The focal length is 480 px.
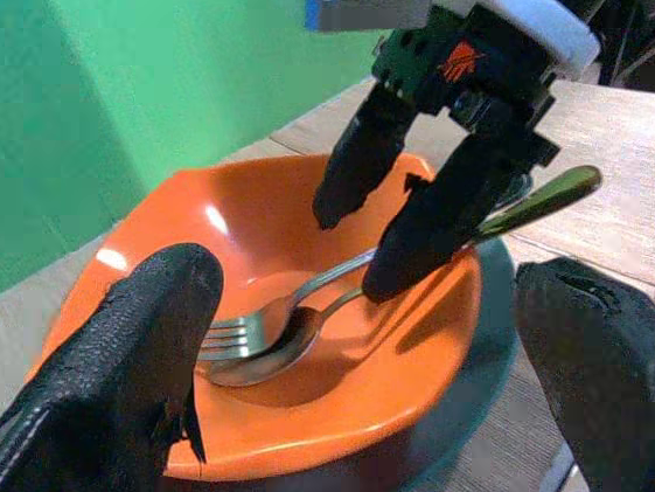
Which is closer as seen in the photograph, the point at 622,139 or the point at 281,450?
the point at 281,450

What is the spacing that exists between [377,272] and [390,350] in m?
0.050

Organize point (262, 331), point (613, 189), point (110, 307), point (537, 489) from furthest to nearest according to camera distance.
1. point (613, 189)
2. point (262, 331)
3. point (537, 489)
4. point (110, 307)

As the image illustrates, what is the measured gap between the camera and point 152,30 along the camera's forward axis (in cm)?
35.3

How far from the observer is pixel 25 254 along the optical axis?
1.133 feet

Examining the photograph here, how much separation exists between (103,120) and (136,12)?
83 mm

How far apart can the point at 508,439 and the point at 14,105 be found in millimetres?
350

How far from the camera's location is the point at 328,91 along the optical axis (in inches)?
19.66

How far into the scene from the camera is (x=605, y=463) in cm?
7.0

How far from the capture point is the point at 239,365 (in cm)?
22.7

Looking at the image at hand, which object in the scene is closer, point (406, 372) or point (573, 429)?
point (573, 429)

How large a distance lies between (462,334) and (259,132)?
33.8 cm

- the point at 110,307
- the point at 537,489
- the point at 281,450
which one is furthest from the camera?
the point at 537,489

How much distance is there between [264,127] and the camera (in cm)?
46.0

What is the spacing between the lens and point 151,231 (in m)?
0.254

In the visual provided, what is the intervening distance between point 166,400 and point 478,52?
0.120m

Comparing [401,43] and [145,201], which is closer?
[401,43]

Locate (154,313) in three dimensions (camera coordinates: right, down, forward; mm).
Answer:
(-26, 10, 70)

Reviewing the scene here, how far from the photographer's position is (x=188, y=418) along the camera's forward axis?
0.282 ft

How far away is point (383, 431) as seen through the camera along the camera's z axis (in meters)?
0.151

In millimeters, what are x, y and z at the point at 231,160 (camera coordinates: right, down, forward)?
(-89, -79, 436)

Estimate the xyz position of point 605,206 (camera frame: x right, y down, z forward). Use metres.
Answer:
(0.179, -0.026, 0.303)

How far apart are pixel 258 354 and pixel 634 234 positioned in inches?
9.06
